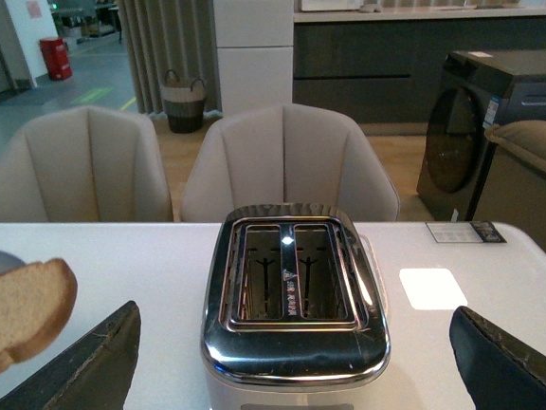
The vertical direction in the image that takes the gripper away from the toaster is up.
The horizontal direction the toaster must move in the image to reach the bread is left.
